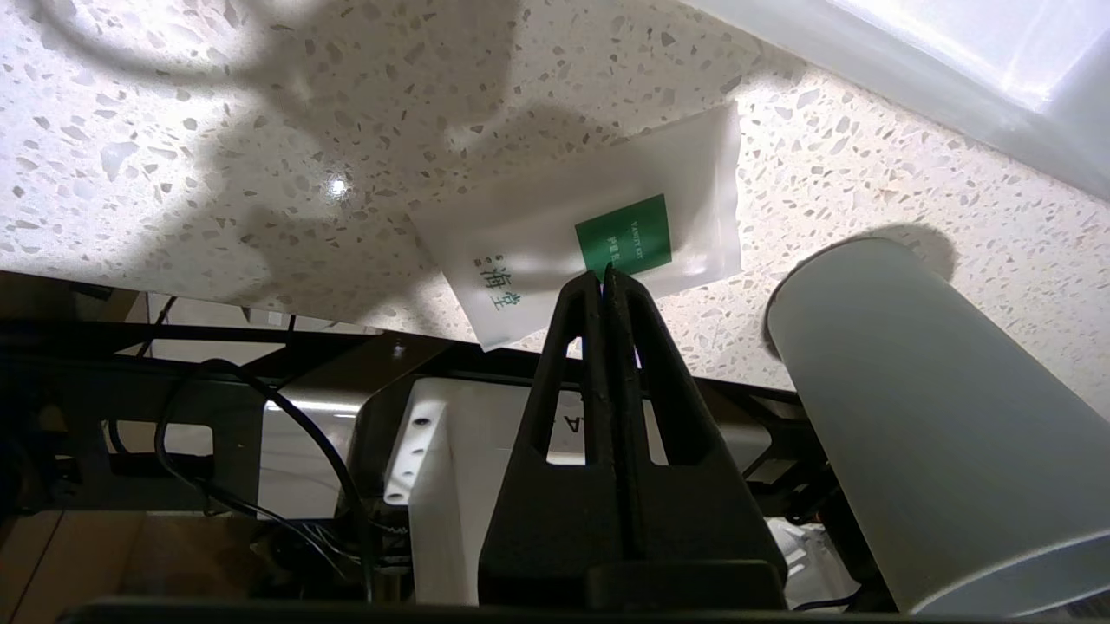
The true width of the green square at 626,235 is 3 centimetres.
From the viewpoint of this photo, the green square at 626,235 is 18 centimetres away.
